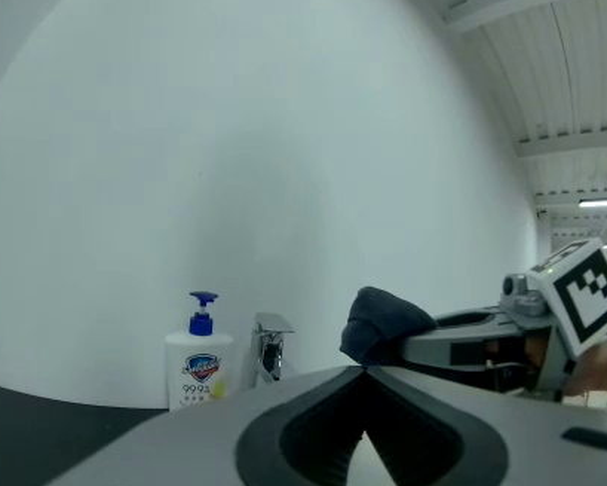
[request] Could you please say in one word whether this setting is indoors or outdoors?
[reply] Indoors
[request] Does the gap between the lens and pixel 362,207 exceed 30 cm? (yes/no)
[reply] Yes.
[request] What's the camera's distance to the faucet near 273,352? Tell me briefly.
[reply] It's roughly 32.1 cm from the lens.
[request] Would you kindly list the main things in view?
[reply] Pump bottle, faucet, dark cloth, grippers, black-and-white marker, wall.
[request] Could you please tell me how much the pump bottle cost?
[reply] Sorry, the photo can't tell me that.
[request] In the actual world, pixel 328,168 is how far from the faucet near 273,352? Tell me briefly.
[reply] 38.2 cm
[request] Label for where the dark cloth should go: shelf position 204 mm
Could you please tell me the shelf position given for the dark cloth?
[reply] The shelf position given for the dark cloth is 204 mm.
